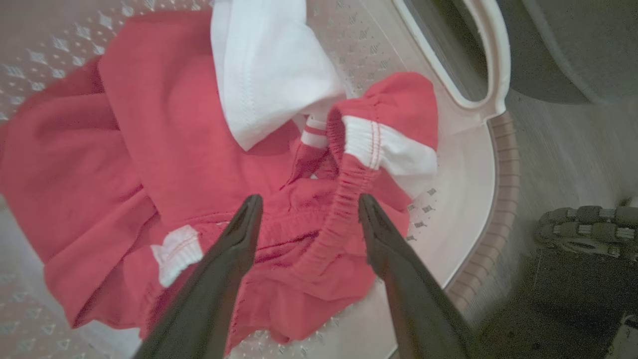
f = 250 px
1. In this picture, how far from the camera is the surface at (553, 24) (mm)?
217
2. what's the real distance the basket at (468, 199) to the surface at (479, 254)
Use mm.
37
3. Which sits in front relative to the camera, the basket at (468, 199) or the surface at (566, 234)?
basket at (468, 199)
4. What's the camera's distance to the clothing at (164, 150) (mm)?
155
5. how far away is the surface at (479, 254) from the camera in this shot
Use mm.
134
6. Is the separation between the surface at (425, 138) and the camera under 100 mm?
No
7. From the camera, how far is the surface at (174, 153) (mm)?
157
